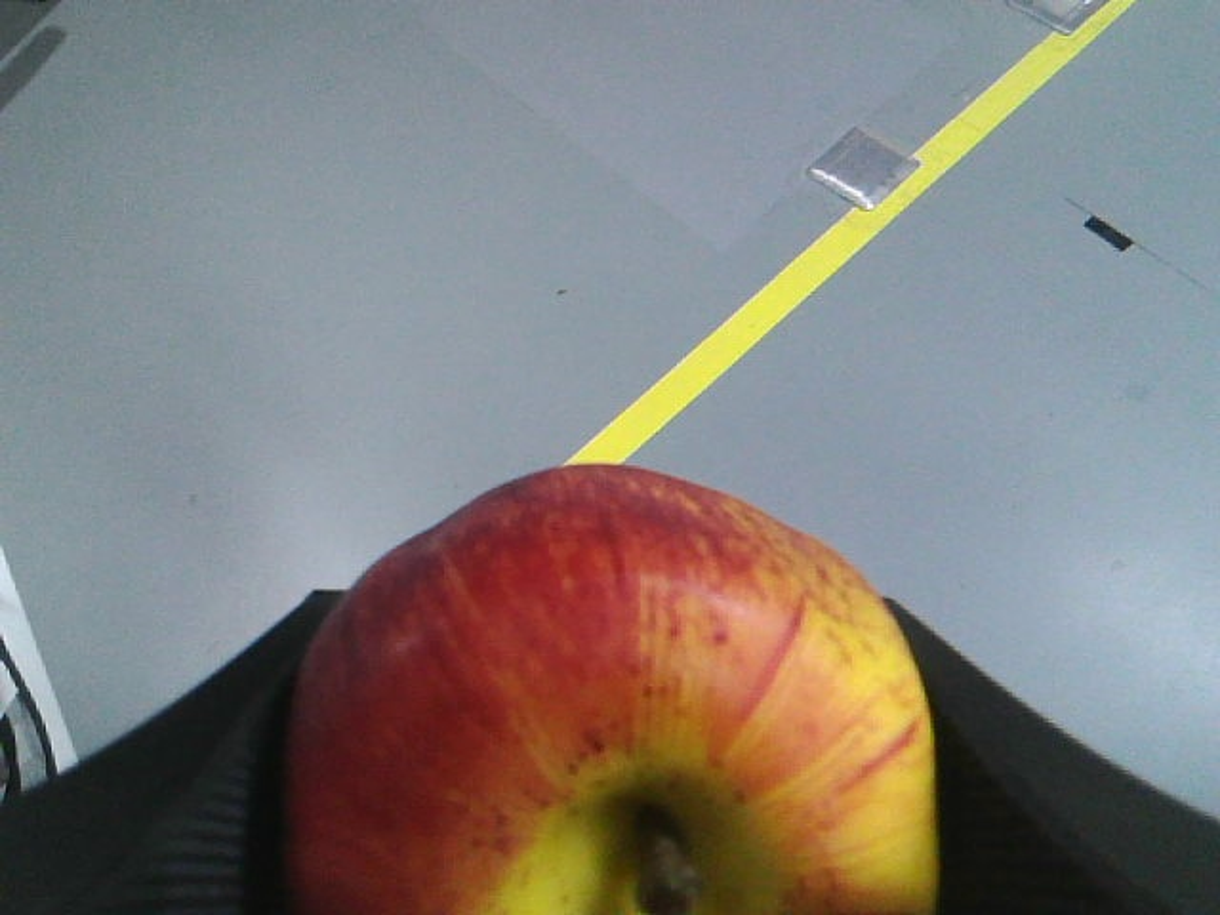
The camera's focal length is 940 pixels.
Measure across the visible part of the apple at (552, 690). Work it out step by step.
Physical span ~ 6.0 cm
Endpoints: (294, 690), (921, 690)
Span in pixels = 921 - 294 = 627 px
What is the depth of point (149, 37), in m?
1.79
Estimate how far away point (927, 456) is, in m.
1.22
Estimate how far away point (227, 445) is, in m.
1.37
